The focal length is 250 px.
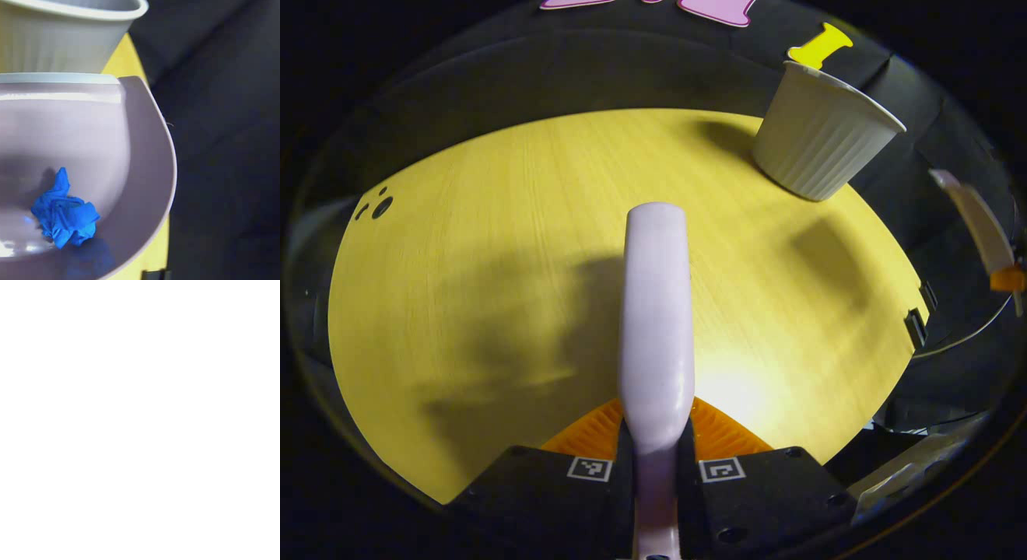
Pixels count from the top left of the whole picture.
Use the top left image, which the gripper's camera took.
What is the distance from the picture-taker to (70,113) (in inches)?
6.50

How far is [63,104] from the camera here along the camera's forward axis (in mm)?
163

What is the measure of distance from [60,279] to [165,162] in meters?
0.098

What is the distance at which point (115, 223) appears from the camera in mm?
146

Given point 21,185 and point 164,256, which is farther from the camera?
point 164,256

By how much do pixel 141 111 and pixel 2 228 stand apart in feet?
0.441

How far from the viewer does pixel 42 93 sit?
0.508 ft

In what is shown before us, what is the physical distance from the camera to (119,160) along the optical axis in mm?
175

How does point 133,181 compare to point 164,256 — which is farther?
point 164,256

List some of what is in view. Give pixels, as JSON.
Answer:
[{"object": "blue ball", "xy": [64, 218]}, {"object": "white garbage bin", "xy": [56, 13]}]

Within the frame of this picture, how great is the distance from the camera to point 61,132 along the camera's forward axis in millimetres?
160

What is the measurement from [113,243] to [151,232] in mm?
25

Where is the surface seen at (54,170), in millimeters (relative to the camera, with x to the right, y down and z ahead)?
(-57, 23, 153)

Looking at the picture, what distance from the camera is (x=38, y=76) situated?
15.2cm

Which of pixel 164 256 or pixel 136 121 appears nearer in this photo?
pixel 136 121

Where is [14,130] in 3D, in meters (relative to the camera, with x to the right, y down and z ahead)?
(-0.083, -0.009, 0.145)

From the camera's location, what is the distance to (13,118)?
145 mm

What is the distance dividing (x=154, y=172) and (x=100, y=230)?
0.177ft
